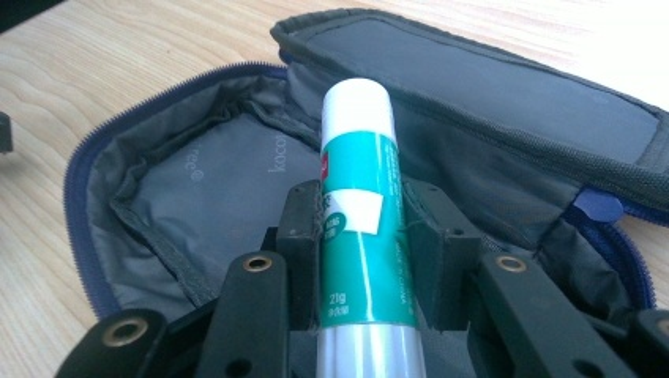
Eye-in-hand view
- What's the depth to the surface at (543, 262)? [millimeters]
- I'd say 136 mm.
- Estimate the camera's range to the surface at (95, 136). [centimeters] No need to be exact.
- The surface at (95, 136) sits about 16 cm away.
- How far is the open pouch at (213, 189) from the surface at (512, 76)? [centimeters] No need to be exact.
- About 16 cm, straight-line.
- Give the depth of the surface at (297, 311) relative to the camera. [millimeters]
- I'd estimate 76 mm.
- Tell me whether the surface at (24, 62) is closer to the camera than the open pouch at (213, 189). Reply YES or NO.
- NO
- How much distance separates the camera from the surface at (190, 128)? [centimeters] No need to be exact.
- Somewhere near 19 cm.
